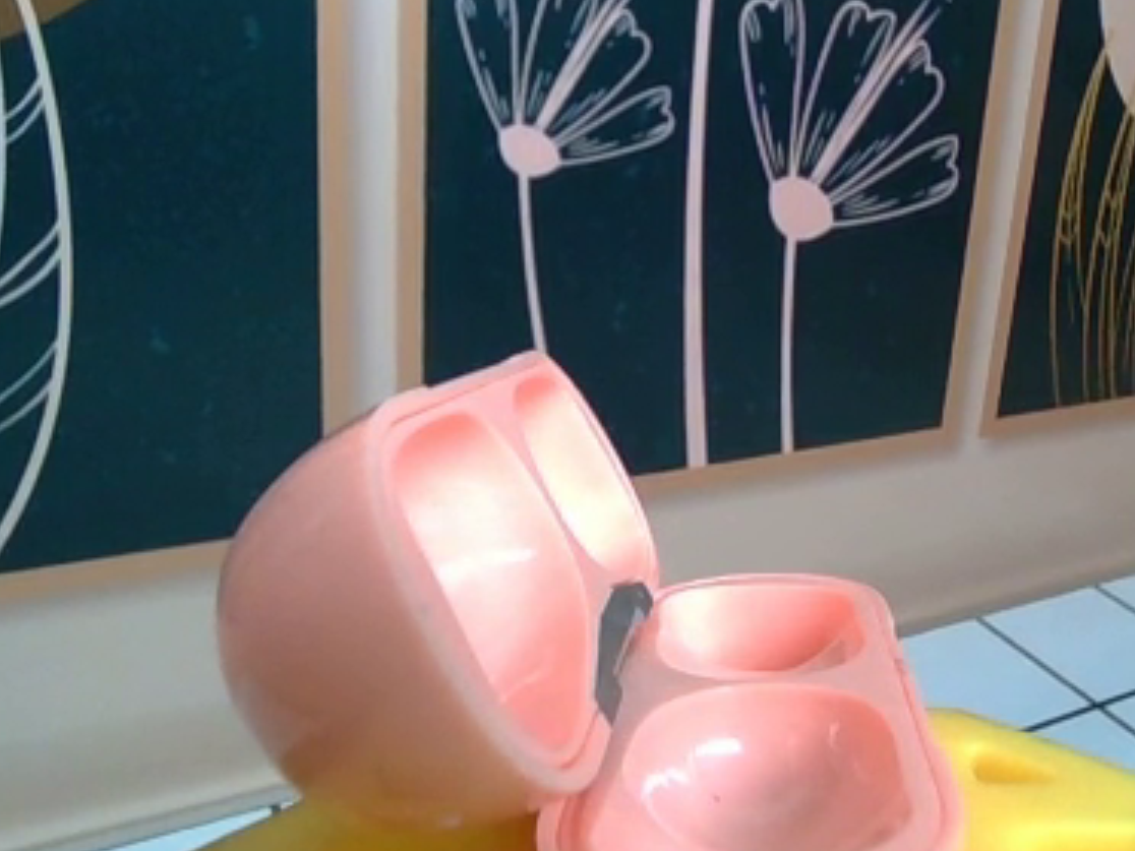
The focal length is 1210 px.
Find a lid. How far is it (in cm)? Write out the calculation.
Location: (434, 590)
Endpoints: (365, 420), (522, 814)
Size in the image = √((522 − 365)² + (814 − 420)²) = 424 px
Physical size ≈ 2.4 cm
Distance = focal length × physical size ÷ size in the image = 1210 × 2.4 ÷ 424 = 6.8 cm
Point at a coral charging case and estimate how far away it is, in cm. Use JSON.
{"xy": [456, 651], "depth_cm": 6.6}
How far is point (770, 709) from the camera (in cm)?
7.5
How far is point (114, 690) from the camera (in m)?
0.502
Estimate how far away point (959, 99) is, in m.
0.645
